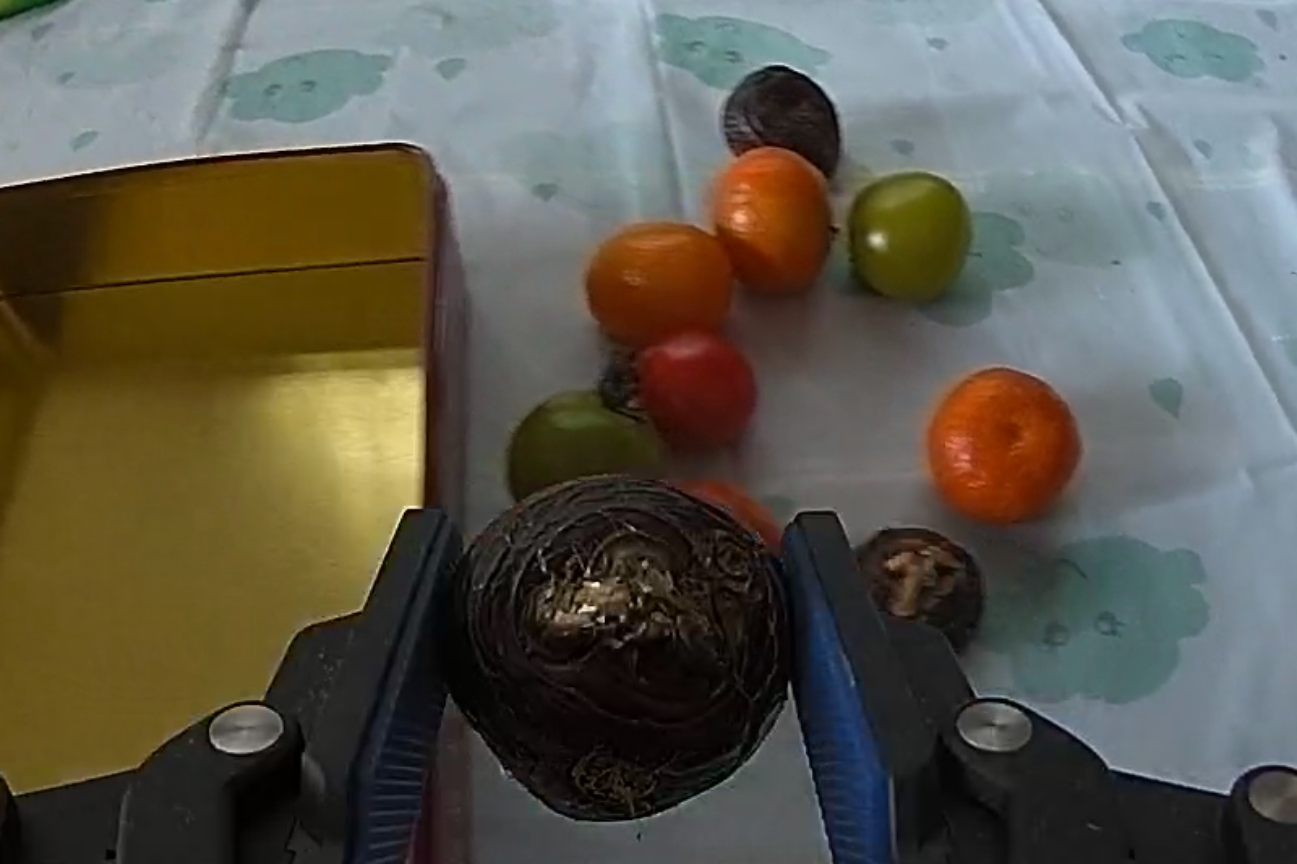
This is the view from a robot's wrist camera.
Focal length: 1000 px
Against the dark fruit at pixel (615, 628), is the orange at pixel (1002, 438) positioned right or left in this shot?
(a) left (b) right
(b)
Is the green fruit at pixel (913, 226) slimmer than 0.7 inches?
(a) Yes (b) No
(b)
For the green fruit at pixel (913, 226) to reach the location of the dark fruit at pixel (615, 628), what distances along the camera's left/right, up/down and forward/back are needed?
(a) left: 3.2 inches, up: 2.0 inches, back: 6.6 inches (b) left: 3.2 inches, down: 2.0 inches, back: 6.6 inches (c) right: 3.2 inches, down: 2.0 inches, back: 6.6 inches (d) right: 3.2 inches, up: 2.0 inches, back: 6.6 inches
(b)
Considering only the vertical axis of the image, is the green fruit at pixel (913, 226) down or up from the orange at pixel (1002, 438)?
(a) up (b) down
(a)
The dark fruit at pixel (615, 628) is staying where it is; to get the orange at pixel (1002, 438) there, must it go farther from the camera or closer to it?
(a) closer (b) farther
(a)
